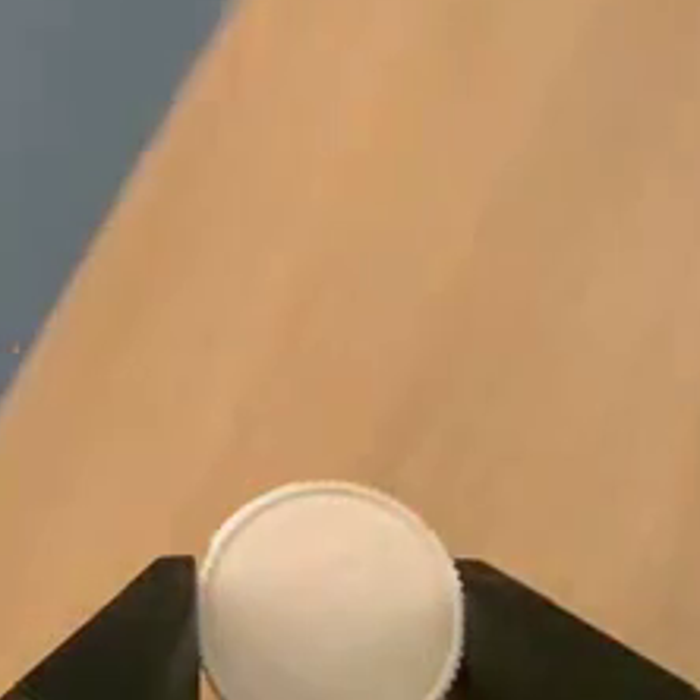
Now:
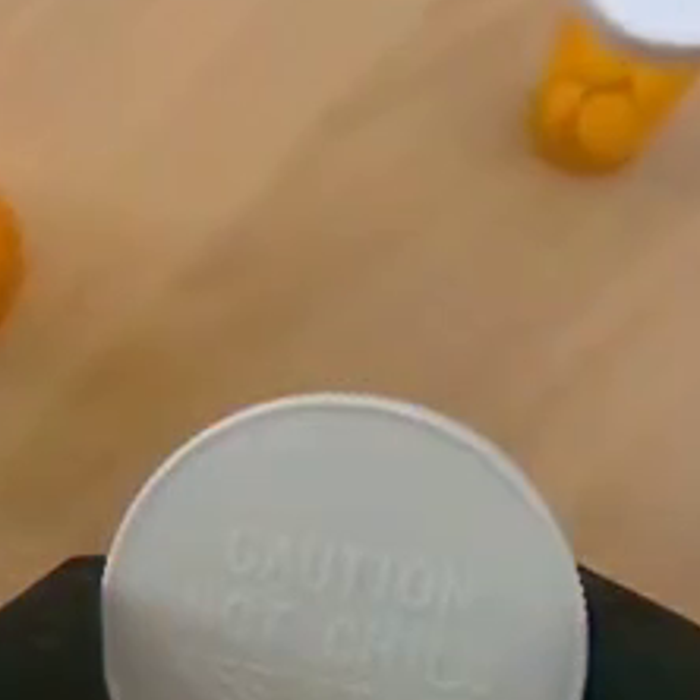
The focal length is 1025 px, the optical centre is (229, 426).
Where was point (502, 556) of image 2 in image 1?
moved
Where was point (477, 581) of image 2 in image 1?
moved
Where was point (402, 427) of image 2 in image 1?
moved
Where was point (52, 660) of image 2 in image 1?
on the gripper
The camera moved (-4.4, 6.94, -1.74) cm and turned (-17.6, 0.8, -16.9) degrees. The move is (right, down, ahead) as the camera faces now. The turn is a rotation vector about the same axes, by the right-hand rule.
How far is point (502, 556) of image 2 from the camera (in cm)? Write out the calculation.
In image 1: it moved, so can't triangulate
Depth by eye ≈ 8.8 cm
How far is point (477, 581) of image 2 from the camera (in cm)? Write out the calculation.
In image 1: it moved, so can't triangulate
Depth by eye ≈ 8.8 cm
